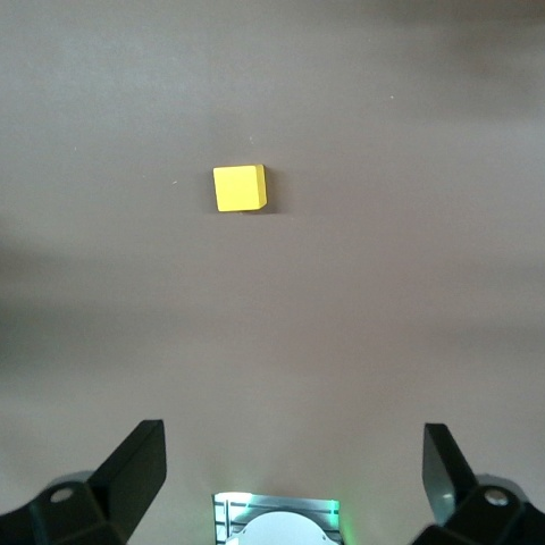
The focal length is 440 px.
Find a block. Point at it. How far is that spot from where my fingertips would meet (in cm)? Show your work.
Where the fingertips would meet: pixel (298, 434), depth ≈ 16.4 cm
Block: pixel (240, 186), depth ≈ 50.2 cm
Forward = object depth - fingertip depth = 50.2 - 16.4 = 33.8 cm
Right of the fingertips ≈ -8.9 cm
Down from the fingertips ≈ -16.0 cm
Straight-line distance = sqrt(forward^2 + right^2 + down^2) = sqrt(33.8^2 + (-8.9)^2 + (-16.0)^2) = 38.4 cm
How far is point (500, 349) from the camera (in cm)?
59.1
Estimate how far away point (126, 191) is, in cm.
55.8
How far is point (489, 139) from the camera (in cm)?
51.6
